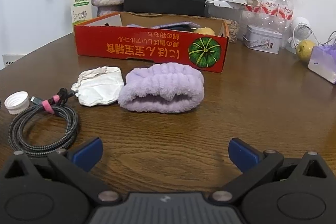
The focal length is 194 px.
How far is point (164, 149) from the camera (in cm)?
18.7
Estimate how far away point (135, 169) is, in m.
0.163
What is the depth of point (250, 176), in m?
0.067
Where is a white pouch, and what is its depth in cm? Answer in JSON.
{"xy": [100, 85], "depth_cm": 27.0}
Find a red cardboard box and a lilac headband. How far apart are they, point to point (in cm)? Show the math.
Red cardboard box: at (151, 47), depth ~ 35.8 cm
Lilac headband: at (163, 88), depth ~ 20.7 cm
Offset in the image plane ~ 8.4 cm
Depth offset = 35.8 - 20.7 = 15.1 cm
Straight-line distance = sqrt(offset in the image plane**2 + depth offset**2) = sqrt(8.4**2 + 15.1**2) = 17.3 cm
